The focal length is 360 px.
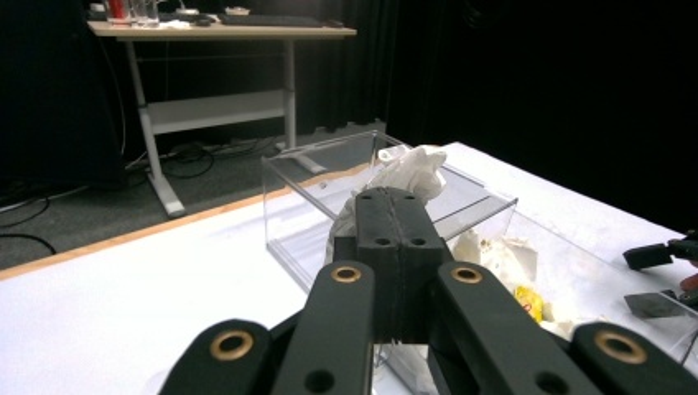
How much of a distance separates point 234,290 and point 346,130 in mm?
2185

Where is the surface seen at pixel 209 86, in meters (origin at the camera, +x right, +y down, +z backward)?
(-0.711, -0.570, -1.818)

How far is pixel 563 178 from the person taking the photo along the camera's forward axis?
114.1cm

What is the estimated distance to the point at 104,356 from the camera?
0.909 ft

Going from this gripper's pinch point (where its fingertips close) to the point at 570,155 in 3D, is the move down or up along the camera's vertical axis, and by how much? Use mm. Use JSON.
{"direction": "up", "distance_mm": 140}

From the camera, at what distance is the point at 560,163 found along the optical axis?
3.740 ft

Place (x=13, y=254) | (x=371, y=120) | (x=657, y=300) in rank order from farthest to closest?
1. (x=371, y=120)
2. (x=13, y=254)
3. (x=657, y=300)

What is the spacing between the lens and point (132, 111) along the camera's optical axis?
163.9cm

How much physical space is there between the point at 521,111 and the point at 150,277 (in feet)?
4.022

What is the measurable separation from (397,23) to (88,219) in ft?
4.793

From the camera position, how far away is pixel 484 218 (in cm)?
28.4

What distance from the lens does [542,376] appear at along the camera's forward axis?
0.048 m

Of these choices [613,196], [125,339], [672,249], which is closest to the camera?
[125,339]

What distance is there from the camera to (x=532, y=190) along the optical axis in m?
0.571

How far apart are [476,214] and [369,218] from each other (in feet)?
0.697

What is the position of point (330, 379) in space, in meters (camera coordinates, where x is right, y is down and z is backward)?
(-0.003, 0.024, -0.048)

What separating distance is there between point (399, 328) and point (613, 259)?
1.548ft

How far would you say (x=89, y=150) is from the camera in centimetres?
135.6

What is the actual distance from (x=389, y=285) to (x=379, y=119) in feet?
8.721

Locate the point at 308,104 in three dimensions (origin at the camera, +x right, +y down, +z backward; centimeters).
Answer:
(-25.4, -58.5, -223.8)

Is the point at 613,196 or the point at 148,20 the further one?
the point at 148,20

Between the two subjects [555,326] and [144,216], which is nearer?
[555,326]

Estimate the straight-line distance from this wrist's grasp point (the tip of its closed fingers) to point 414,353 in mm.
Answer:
178

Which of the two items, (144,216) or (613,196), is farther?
(144,216)

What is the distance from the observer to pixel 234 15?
4.831 feet

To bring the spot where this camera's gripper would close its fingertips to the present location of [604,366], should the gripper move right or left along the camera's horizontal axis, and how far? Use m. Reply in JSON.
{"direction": "right", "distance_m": 0.027}

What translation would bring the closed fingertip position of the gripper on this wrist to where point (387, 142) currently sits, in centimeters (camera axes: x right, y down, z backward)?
(3.5, -7.2, -30.4)
